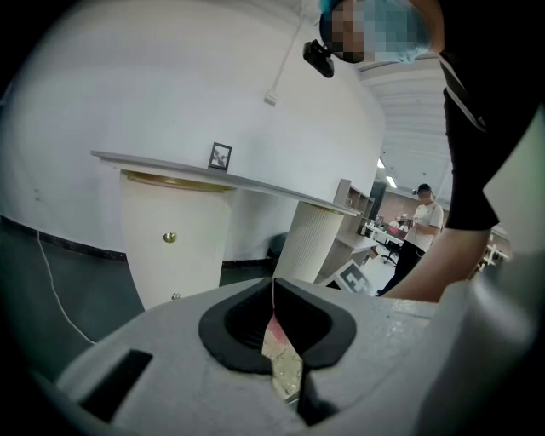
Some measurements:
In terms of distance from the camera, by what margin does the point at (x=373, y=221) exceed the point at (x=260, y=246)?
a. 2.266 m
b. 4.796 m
a. 2.266 m

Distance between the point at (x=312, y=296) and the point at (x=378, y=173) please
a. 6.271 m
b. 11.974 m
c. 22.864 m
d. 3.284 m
a. 6.271 m

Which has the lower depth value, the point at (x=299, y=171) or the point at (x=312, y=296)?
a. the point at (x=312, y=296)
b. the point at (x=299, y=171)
a. the point at (x=312, y=296)

